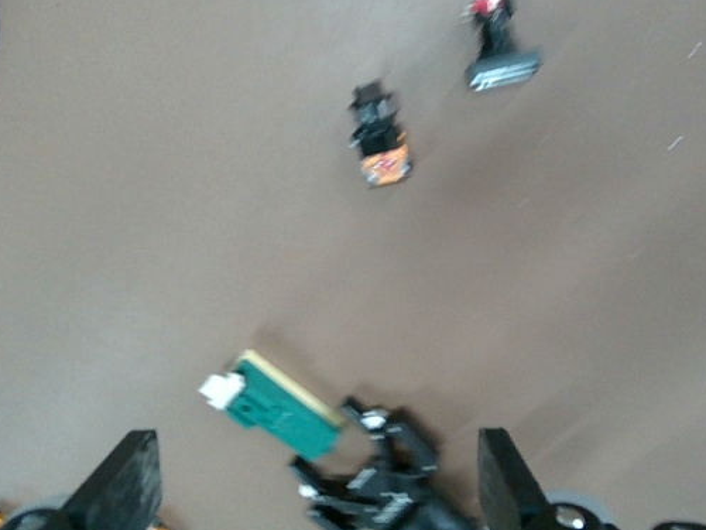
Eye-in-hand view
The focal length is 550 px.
- Guess how far the switch at 270,404 is from the lens. In cm, please. Use a full sentence.
- The camera is separated from the switch at 270,404 by 50.1 cm.
- Please tell me the depth of the spot at 605,211 as seen from the camera. In cm, please. Use a full sentence.
- In this image, the depth of the spot at 605,211 is roughly 43.6 cm.
- What's the distance to the spot at 654,3 from the camera position in cm? Use a full sentence.
- The estimated depth of the spot at 654,3 from the camera is 37.7 cm.
